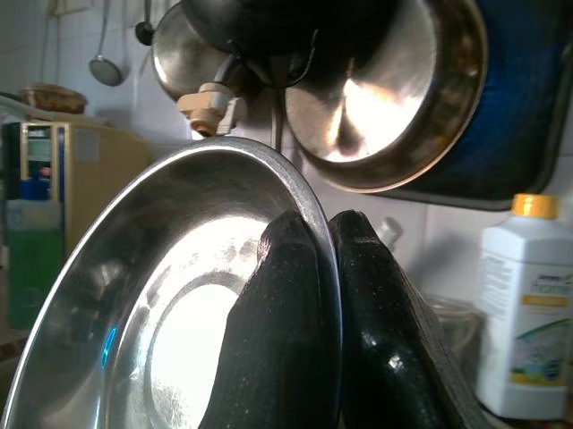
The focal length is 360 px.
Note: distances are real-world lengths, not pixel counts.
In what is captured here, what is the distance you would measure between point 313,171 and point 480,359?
0.320 meters

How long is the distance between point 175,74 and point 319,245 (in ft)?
1.669

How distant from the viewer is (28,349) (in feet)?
0.520

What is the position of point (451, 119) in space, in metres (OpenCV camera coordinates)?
(0.179, -0.097, 0.388)

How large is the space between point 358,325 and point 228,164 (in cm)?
9.3

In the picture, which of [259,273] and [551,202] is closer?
[259,273]

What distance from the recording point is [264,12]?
1.266 feet

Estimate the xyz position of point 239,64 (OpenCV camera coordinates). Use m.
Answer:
(-0.056, -0.173, 0.432)

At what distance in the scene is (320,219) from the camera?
89 mm

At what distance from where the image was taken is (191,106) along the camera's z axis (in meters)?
0.397

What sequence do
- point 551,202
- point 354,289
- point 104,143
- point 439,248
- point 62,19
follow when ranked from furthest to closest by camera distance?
point 62,19 > point 104,143 > point 439,248 > point 551,202 > point 354,289

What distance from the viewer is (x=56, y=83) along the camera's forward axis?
2.787ft

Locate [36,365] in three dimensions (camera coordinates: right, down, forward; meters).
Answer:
(-0.110, 0.069, 0.158)

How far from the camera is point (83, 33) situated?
0.799 meters

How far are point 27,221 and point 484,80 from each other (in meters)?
0.576

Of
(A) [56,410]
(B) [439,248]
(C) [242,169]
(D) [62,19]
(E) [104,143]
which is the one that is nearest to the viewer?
(C) [242,169]

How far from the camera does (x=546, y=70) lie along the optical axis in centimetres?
37.0

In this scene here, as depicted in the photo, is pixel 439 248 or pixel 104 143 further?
pixel 104 143

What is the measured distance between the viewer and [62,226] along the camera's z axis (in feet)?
1.715

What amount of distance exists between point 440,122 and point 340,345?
1.241 feet

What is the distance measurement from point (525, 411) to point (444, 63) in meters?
0.357

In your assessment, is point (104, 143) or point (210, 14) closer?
point (210, 14)

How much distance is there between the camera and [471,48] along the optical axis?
0.379 meters
